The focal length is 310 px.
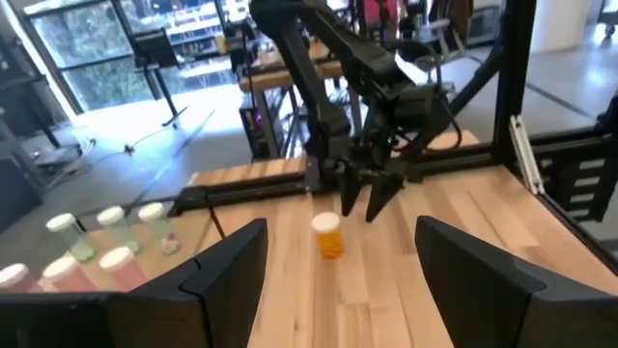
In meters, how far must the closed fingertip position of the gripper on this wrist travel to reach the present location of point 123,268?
0.270

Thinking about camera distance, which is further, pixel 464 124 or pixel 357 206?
pixel 464 124

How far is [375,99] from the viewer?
48.8 centimetres

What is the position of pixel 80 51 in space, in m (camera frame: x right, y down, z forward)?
(-3.231, -1.746, 4.312)

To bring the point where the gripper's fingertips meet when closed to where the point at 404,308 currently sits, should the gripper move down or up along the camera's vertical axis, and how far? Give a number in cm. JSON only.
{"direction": "down", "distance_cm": 15.9}

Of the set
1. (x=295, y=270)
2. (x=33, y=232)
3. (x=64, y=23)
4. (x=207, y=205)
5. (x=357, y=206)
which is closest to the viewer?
(x=295, y=270)

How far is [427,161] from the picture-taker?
69.5cm

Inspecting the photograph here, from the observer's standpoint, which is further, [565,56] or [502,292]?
[565,56]

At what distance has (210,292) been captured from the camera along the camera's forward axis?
6.2 cm

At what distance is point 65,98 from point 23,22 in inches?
38.91

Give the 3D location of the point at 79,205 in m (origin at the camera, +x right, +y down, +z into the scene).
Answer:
(-1.951, 0.238, 2.596)

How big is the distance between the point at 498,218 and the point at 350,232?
25.4 centimetres

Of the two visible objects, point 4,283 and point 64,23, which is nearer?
point 4,283

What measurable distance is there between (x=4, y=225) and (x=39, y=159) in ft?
3.826

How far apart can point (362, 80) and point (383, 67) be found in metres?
0.037

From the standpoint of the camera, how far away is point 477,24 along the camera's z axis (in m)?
3.713

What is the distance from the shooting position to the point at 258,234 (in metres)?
0.090

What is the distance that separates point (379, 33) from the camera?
2302 millimetres

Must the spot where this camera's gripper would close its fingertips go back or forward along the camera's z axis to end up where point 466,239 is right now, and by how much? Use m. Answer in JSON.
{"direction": "back", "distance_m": 0.025}

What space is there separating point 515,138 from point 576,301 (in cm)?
66.4

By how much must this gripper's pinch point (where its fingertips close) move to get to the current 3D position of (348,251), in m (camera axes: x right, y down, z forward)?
(0.051, 0.107, 0.420)

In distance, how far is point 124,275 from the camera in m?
0.294

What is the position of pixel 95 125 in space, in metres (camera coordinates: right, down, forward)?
(-3.140, -0.749, 4.478)

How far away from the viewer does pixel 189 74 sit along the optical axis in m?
4.372

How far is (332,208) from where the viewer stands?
64.2 cm

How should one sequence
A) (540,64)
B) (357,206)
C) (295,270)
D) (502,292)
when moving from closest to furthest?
(502,292)
(295,270)
(357,206)
(540,64)

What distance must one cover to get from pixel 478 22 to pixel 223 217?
419.8 centimetres
